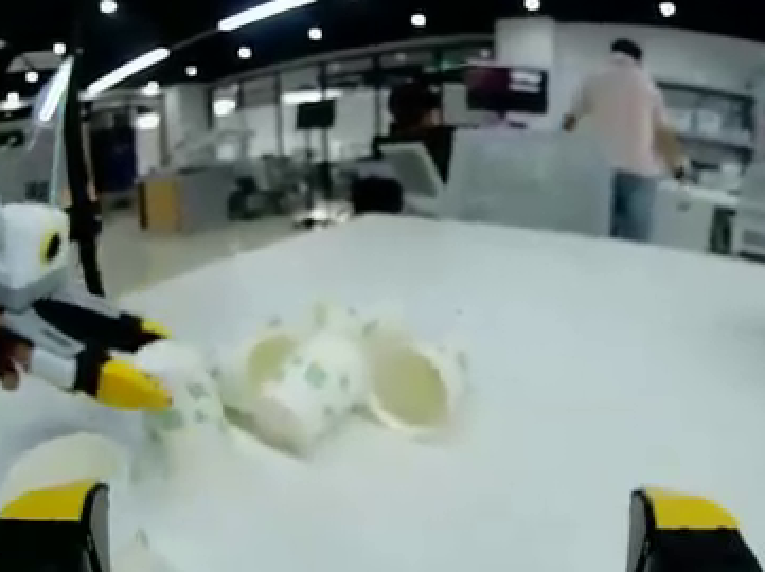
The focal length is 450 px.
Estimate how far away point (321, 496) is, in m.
0.275
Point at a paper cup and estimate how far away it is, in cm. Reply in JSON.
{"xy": [321, 384], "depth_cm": 32.0}
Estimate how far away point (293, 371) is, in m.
0.321
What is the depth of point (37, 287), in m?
0.257
